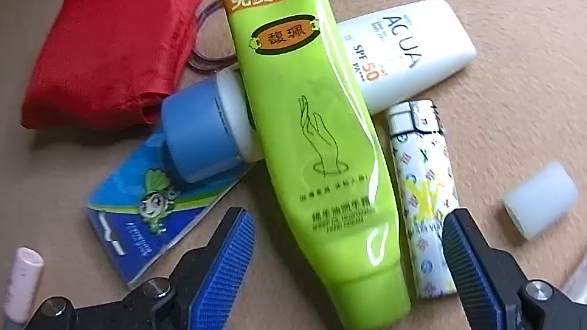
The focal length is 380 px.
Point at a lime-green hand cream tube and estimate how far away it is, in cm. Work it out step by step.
Pixel: (322, 150)
Edge pixels: (266, 163), (373, 128)
Span in pixels = sqrt((373 - 266)^2 + (163 - 128)^2) = 113 px
Real span ≈ 4.2 cm
Distance = focal length * real span / span in pixels = 380 * 4.2 / 113 = 14.1 cm
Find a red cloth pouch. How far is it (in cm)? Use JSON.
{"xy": [119, 43], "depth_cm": 17.5}
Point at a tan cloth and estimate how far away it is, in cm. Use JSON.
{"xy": [552, 18], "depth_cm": 17.7}
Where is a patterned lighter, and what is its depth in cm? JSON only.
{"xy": [423, 169], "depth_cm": 15.0}
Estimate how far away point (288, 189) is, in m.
0.134
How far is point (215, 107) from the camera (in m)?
0.150
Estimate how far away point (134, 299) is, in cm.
6.9
